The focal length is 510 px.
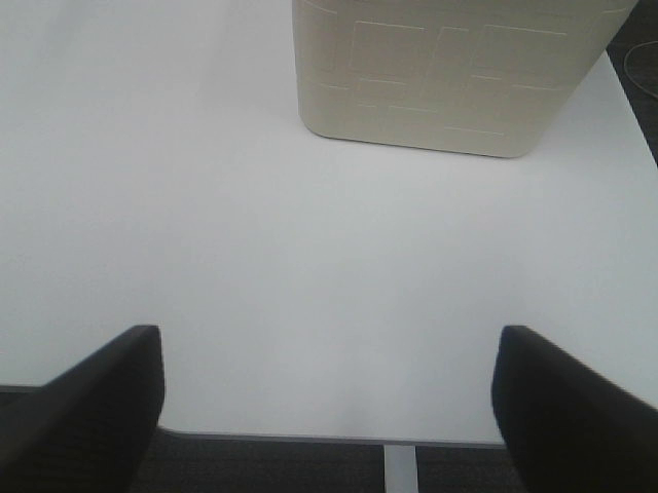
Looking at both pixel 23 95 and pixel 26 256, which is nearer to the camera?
pixel 26 256

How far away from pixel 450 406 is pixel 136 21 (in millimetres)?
513

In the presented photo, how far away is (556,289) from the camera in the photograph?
0.389 m

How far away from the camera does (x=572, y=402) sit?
0.290 feet

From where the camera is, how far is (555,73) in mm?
369

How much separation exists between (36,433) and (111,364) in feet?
0.074

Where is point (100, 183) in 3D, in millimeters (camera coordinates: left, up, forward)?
(193, 38, 436)

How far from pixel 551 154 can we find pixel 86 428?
46.9 centimetres

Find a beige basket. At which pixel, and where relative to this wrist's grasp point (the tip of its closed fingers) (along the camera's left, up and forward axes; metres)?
[451,72], offset (-0.090, 0.147, 0.261)

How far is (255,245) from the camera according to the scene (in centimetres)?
40.5

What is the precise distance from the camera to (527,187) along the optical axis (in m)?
0.449

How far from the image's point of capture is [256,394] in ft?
1.102

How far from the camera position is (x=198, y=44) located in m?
0.554

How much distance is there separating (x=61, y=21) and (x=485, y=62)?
468 mm

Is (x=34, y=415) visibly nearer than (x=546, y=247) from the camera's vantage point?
Yes

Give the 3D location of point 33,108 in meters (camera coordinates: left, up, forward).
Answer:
(0.277, 0.113, 0.487)

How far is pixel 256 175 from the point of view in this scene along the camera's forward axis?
448mm

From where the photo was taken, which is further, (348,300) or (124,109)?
(124,109)
